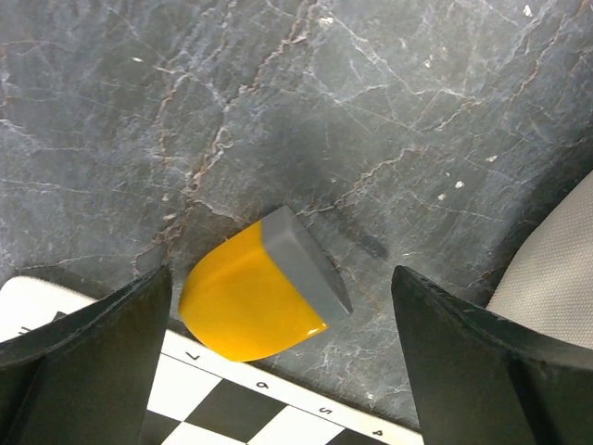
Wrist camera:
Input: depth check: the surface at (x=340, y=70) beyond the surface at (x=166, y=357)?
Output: No.
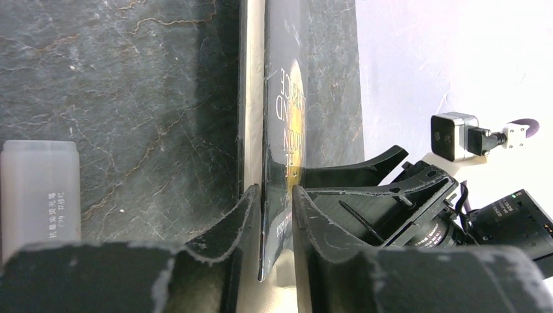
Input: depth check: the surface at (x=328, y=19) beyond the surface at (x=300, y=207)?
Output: Yes.
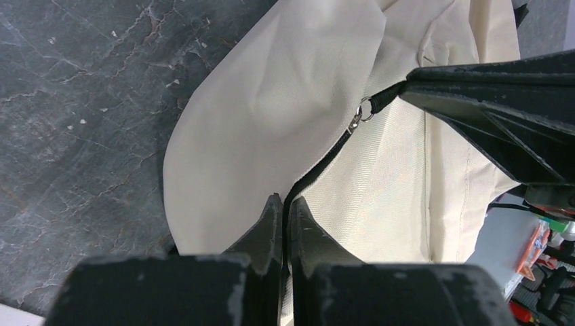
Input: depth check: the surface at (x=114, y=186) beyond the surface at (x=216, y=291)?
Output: Yes.
